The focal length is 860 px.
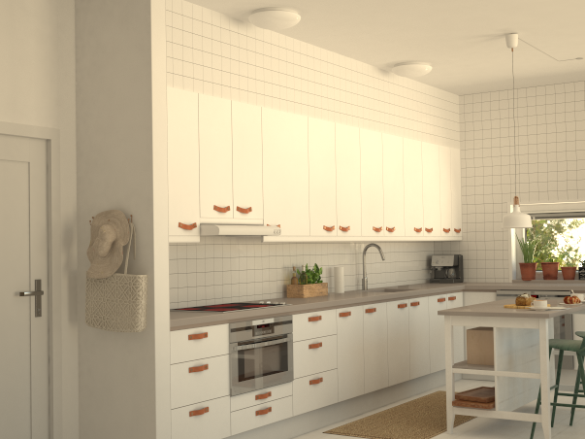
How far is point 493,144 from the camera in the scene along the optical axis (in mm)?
8836

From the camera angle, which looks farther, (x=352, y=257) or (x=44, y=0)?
(x=352, y=257)

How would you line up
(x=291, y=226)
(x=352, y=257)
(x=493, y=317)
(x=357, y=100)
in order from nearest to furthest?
(x=493, y=317) < (x=291, y=226) < (x=357, y=100) < (x=352, y=257)

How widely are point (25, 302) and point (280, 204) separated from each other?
2088 millimetres

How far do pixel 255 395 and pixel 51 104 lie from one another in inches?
86.9

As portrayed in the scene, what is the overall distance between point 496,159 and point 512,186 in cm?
33

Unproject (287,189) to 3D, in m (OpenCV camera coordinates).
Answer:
(-0.03, -0.22, 6.33)

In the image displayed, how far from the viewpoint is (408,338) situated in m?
7.40

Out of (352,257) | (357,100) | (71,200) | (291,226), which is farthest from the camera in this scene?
(352,257)

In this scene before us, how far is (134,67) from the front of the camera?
4.85 m

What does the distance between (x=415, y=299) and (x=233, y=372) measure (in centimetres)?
263

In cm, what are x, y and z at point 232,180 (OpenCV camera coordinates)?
(-40, -26, 579)

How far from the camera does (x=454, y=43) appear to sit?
264 inches

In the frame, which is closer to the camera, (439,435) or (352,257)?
(439,435)

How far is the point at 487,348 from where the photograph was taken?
19.7ft

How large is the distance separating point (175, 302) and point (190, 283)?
0.20m

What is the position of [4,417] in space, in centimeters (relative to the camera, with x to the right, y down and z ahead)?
(-155, 107, 468)

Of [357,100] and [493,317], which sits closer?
[493,317]

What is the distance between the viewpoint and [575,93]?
27.5ft

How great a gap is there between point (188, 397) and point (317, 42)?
2.99 meters

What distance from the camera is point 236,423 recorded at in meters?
5.38

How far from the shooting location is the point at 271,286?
6.69 metres

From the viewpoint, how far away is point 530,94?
8.63 m
